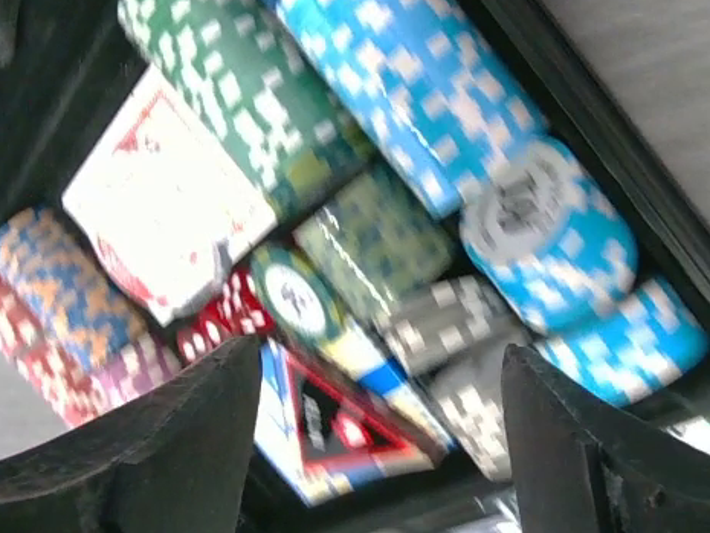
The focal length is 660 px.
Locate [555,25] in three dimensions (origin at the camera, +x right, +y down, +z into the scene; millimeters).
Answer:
(51, -61, 165)

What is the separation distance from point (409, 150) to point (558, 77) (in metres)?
0.039

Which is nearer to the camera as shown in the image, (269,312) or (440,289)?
(440,289)

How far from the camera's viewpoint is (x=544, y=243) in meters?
0.167

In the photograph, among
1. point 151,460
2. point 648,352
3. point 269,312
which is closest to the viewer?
point 151,460

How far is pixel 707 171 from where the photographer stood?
0.583 feet

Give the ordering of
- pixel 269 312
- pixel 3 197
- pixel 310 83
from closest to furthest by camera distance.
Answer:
pixel 310 83
pixel 269 312
pixel 3 197

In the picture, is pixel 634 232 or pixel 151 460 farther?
pixel 634 232

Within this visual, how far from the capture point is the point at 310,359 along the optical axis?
0.239 metres

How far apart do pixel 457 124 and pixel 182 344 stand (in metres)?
0.167

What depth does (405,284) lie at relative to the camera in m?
0.188

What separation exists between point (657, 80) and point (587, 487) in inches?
5.17

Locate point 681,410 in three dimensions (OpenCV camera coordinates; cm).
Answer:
(8.8, 3.9, 17.1)

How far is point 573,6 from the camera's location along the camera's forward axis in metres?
0.177

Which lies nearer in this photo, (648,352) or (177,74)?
(648,352)

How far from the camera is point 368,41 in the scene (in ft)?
0.523

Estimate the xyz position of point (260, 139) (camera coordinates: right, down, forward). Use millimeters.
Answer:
(-26, -35, 187)

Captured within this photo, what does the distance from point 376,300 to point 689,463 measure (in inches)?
4.74

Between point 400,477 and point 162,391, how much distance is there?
15.1cm

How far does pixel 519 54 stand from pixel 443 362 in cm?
9.5

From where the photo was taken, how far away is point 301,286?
0.705 ft

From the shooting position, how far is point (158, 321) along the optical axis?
0.929ft

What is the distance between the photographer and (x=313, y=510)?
281 mm
